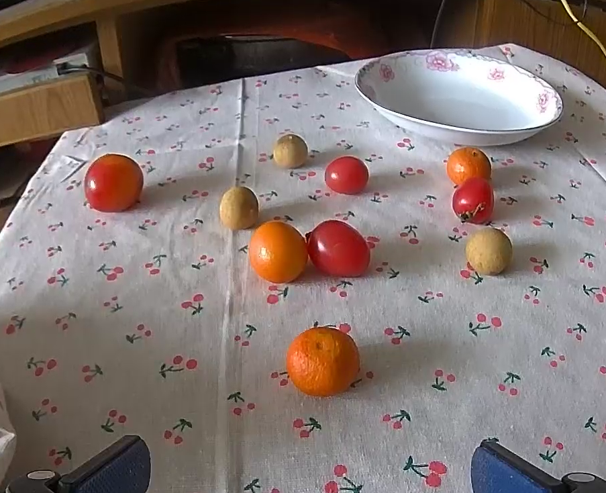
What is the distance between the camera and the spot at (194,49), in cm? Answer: about 54.1 centimeters
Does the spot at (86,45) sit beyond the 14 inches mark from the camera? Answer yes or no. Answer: yes
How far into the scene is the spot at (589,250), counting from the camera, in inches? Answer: about 11.3 inches
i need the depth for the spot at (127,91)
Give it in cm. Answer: about 50.9 centimeters
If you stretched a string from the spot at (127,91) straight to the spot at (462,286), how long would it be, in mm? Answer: about 414 millimeters
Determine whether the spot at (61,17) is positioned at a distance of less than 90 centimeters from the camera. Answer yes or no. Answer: yes
